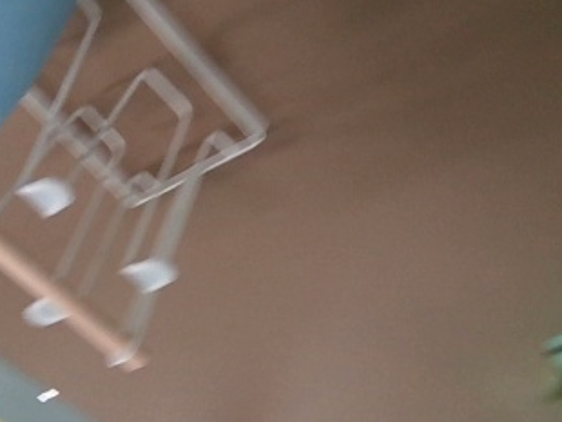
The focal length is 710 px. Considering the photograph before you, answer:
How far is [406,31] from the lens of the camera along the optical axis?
16.34 inches

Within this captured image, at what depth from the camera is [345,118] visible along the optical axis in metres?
0.47

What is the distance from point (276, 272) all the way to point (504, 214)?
18.4 centimetres

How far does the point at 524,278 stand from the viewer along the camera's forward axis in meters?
0.54

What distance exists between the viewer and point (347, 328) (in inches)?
24.62

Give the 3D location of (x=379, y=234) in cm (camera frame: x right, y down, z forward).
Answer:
(7.1, 1.8, 53.5)

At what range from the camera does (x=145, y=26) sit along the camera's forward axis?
436mm

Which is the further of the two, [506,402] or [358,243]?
[506,402]

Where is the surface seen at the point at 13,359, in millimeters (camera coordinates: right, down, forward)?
(-316, 176, 792)

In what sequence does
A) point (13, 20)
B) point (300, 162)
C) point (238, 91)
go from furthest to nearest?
point (300, 162) > point (238, 91) > point (13, 20)

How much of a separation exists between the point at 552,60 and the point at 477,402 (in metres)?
0.37

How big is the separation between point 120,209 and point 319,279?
0.565ft

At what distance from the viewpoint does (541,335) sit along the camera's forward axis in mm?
584

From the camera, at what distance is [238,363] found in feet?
2.30

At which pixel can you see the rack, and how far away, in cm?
(165,98), 47.4 cm

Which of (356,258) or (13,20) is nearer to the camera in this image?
(13,20)

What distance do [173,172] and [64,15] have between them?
0.630 feet

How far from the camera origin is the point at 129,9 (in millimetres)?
429
